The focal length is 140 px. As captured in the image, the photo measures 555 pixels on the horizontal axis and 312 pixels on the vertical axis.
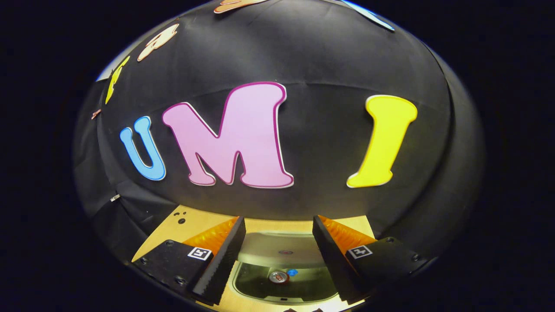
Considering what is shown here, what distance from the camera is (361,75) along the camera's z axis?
186 millimetres

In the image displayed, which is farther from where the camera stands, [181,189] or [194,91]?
[181,189]

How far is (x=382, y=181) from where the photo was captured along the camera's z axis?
0.328m

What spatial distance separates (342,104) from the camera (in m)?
0.233

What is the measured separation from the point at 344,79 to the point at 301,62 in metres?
0.089

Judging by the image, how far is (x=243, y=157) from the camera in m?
0.339

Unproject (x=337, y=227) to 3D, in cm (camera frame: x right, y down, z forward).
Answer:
(5.7, 7.2, 10.8)

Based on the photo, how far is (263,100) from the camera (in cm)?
25.2

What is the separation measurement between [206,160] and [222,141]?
0.094 metres

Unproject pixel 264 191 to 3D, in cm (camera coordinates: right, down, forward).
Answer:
(-3.9, 10.8, 41.2)

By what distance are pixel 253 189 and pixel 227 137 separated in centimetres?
19.8

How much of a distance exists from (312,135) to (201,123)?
0.852ft

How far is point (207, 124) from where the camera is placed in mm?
294

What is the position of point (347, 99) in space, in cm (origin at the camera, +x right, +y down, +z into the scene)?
(13.8, -13.7, 22.4)

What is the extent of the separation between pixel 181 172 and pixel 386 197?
0.747 meters

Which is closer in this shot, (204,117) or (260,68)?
(260,68)

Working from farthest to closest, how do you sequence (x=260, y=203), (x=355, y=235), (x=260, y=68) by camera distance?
(x=260, y=203) → (x=260, y=68) → (x=355, y=235)

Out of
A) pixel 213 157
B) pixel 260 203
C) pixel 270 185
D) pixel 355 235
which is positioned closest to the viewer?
pixel 355 235

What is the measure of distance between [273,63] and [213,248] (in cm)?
31.5

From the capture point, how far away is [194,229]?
561mm

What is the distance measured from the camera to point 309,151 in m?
0.309

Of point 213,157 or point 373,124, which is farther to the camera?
point 213,157

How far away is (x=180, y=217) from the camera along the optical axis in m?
0.644
